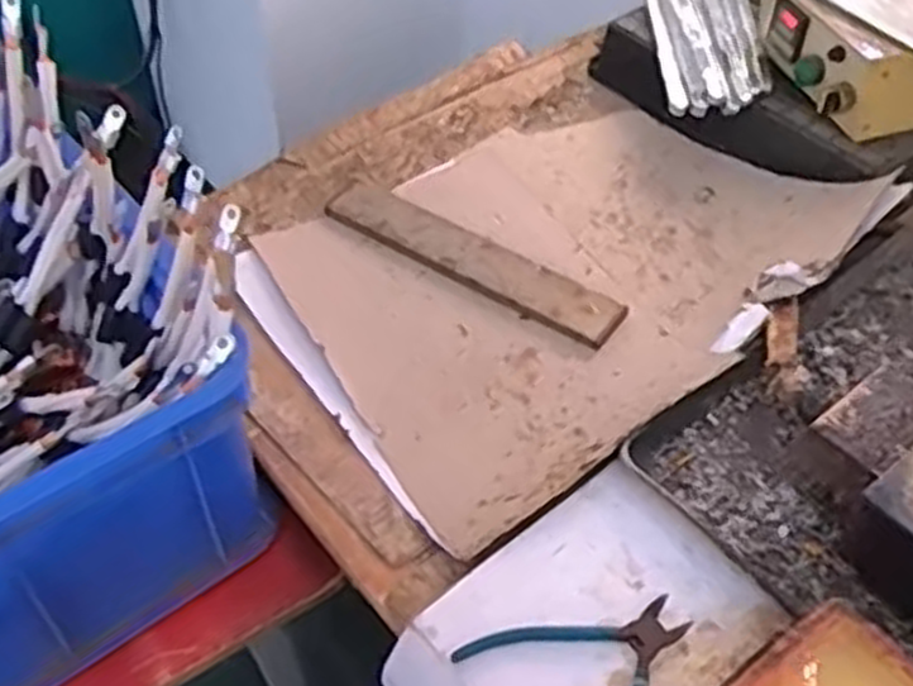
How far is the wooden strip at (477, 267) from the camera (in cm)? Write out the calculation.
Edges: (337, 196), (614, 329)
Actual size ~ 27.7 cm
Size in pixels = sqrt((614 - 337)**2 + (329 - 196)**2) = 307 px
Focal length ~ 970 px
Distance = focal length * actual size / size in pixels = 970 * 27.7 / 307 = 87.5 cm
